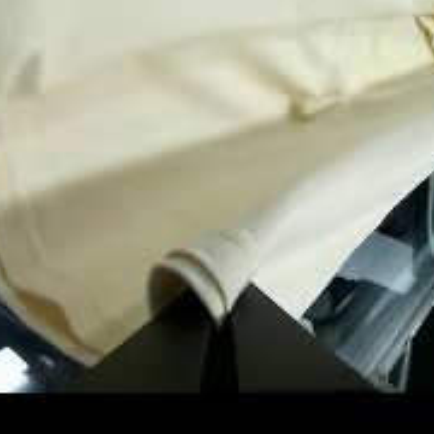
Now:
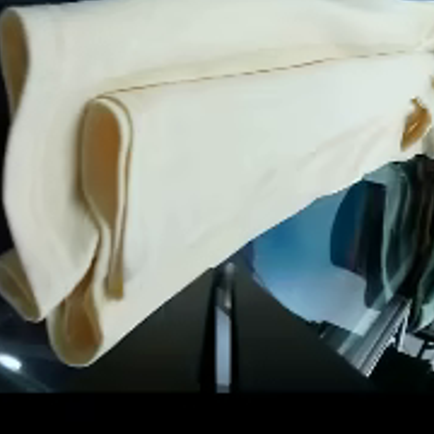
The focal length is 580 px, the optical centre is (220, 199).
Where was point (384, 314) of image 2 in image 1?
[430, 272]
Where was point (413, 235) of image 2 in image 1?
out of view
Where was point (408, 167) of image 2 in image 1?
out of view
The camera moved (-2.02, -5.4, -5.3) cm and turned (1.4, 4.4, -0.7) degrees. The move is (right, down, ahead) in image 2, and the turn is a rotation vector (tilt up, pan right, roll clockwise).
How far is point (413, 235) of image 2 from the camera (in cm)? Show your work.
Match in image 1: out of view, so can't triangulate
Depth ≈ 95.0 cm
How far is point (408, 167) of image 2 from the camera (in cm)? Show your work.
Match in image 1: out of view, so can't triangulate
Depth ≈ 80.3 cm
